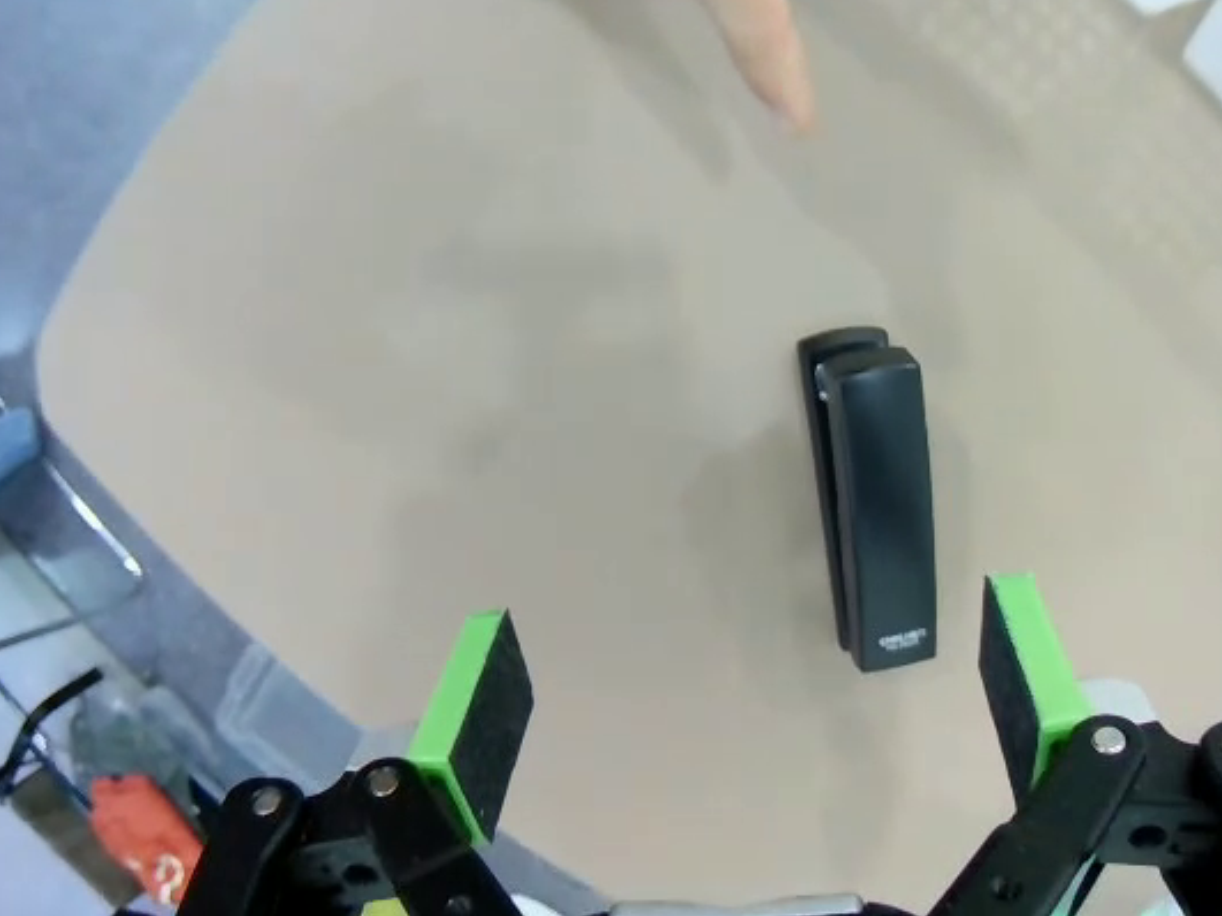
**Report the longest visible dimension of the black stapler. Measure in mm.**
120

